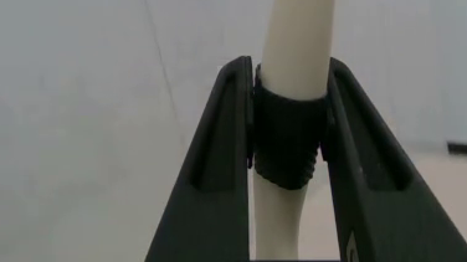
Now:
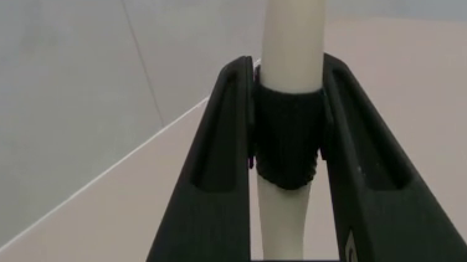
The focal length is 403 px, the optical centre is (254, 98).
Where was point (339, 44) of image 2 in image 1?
hidden
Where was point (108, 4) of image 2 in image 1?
[175, 170]
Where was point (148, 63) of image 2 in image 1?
hidden
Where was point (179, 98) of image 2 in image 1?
hidden
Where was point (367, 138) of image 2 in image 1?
on the gripper
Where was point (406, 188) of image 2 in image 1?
on the gripper
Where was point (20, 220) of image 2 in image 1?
out of view
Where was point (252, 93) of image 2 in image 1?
on the gripper
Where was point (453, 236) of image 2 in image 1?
on the gripper
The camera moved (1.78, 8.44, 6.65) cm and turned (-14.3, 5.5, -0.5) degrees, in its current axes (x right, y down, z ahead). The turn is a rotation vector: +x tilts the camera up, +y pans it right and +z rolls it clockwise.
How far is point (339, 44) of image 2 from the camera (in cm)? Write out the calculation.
Match in image 1: hidden, so can't triangulate
Depth ≈ 86.7 cm
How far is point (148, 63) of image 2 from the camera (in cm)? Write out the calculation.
Match in image 1: hidden, so can't triangulate
Depth ≈ 61.9 cm
